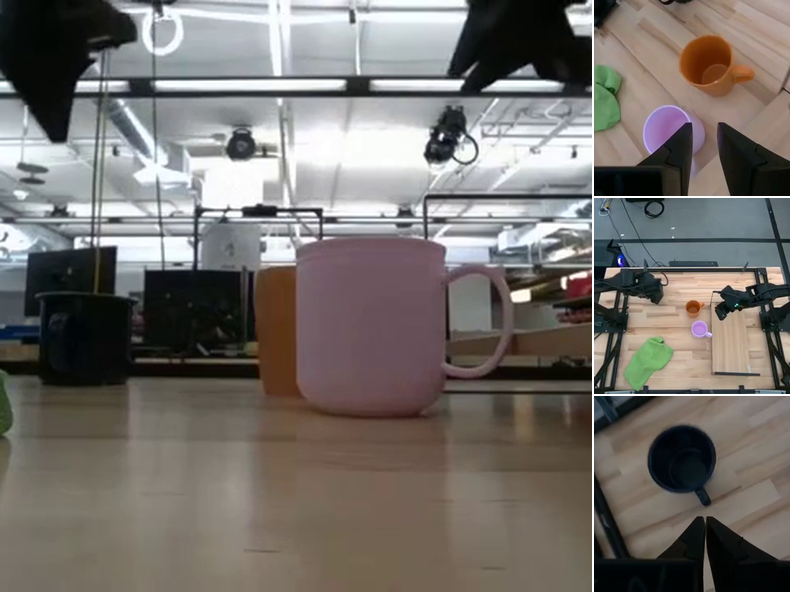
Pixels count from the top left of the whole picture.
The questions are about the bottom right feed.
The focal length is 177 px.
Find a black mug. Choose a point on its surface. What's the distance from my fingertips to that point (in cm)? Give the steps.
Where the fingertips would meet: pixel (705, 526), depth ≈ 11.0 cm
Black mug: pixel (683, 458), depth ≈ 34.6 cm
Forward = object depth - fingertip depth = 34.6 - 11.0 = 23.6 cm
Right of the fingertips ≈ -2.2 cm
Down from the fingertips ≈ -9.2 cm
Total distance = sqrt(forward^2 + right^2 + down^2) = sqrt(23.6^2 + (-2.2)^2 + (-9.2)^2) = 25.4 cm
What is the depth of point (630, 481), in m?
0.365
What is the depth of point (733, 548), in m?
0.065
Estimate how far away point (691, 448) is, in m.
0.331
